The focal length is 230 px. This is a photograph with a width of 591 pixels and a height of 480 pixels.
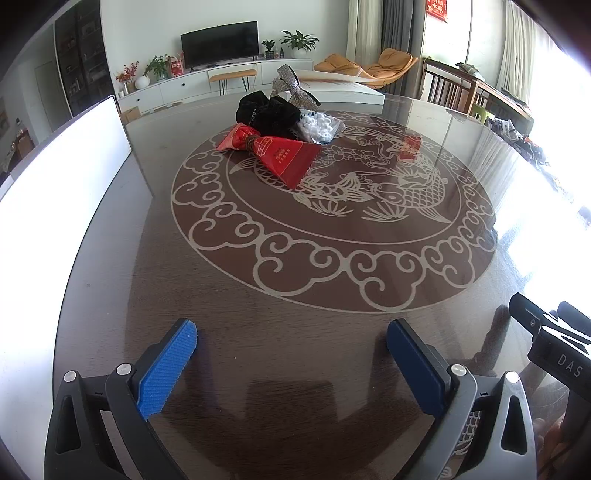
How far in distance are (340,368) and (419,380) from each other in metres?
0.044

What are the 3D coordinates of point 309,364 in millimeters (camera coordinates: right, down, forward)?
(10, 56, 107)

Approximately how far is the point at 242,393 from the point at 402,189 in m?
0.209

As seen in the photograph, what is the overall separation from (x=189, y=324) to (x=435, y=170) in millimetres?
293

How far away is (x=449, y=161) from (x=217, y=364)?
0.351 meters

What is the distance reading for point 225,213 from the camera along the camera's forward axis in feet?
0.564

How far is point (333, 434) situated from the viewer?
84 mm

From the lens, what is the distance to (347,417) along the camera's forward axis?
9.0 centimetres

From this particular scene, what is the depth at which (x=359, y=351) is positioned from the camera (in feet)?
0.362

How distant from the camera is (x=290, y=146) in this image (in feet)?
0.601

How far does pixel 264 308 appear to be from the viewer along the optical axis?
126 mm

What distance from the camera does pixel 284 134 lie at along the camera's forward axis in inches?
8.76

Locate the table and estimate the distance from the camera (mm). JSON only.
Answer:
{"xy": [332, 288], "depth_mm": 133}

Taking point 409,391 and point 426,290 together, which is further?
point 426,290

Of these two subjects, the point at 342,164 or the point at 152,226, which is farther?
the point at 342,164

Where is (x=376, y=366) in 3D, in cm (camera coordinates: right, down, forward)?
(4.7, 5.9, 10.5)

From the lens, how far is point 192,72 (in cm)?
182.7

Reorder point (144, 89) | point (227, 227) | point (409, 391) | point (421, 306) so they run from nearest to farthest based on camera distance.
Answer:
1. point (409, 391)
2. point (421, 306)
3. point (227, 227)
4. point (144, 89)

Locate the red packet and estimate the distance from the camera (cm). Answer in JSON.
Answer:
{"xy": [280, 155], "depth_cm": 18.6}
